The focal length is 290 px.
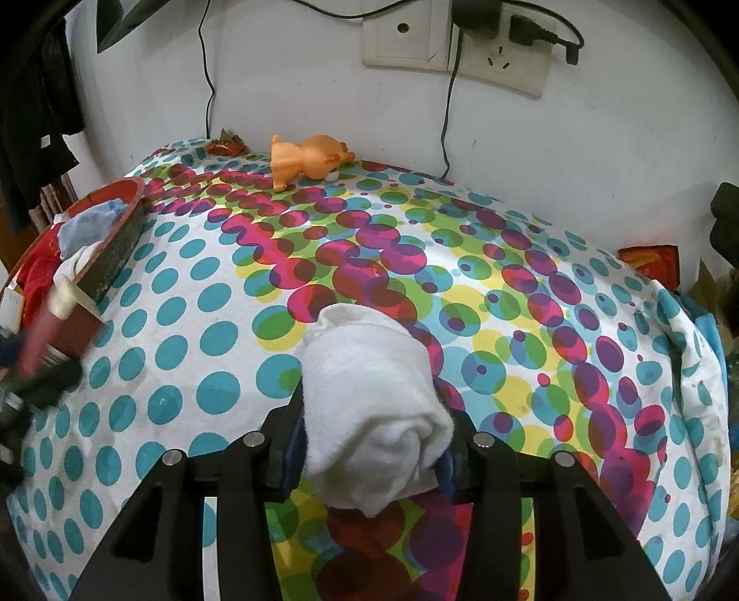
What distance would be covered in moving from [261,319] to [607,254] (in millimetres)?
311

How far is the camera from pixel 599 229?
20.5 cm

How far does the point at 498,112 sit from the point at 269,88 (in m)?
0.266

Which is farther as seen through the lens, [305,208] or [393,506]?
[305,208]

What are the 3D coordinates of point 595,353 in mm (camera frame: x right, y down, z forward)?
(145, 25, 139)

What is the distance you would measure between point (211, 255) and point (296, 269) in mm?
75

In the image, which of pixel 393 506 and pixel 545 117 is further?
pixel 545 117

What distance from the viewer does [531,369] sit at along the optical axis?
135mm

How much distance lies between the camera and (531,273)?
0.596 ft

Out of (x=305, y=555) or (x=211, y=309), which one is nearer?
(x=305, y=555)

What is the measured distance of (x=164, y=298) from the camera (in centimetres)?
16.3

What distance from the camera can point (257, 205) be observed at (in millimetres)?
232

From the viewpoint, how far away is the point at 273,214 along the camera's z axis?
0.221 m

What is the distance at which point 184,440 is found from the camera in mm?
107

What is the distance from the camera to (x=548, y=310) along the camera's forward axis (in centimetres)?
16.0

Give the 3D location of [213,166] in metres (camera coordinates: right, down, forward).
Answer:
(-0.212, -0.201, 0.306)

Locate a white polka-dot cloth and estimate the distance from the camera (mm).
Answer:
(185, 296), 164 mm

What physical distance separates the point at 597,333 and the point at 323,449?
0.615 feet
